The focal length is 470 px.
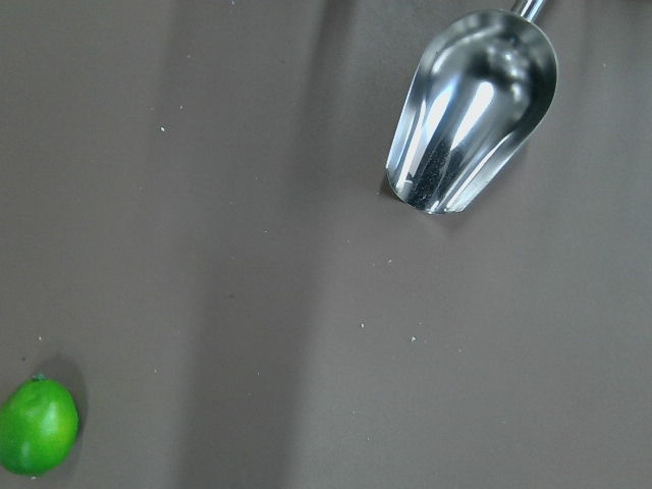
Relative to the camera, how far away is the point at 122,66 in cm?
38.7

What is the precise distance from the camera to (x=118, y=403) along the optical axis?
37.7 centimetres

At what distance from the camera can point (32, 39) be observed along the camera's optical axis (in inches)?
15.44

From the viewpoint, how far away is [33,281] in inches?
15.14

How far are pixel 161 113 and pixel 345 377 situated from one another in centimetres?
25.9

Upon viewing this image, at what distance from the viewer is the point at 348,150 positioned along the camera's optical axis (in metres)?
0.37

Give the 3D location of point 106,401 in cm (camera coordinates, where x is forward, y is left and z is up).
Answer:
(37.8, 17.7, -12.8)

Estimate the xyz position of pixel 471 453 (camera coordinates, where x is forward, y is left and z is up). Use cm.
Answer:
(36.0, -11.0, -16.1)

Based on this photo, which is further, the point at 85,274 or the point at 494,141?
the point at 85,274

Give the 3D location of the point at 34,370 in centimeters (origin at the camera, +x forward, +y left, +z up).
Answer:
(38.2, 23.8, -10.4)

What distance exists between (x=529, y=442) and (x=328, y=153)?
0.889ft

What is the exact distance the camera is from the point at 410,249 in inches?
14.51

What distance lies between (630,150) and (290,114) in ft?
0.87

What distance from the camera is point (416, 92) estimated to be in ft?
1.13

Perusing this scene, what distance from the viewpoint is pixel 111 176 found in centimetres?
38.4

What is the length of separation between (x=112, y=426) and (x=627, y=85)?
0.49 m

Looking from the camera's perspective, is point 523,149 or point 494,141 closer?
point 494,141

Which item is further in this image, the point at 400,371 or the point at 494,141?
the point at 400,371

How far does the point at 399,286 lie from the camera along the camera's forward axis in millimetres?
368

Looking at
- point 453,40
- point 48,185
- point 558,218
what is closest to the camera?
point 453,40

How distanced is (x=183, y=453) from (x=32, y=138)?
286mm

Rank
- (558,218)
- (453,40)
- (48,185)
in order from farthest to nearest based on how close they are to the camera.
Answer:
(48,185), (558,218), (453,40)

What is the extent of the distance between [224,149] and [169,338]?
158mm
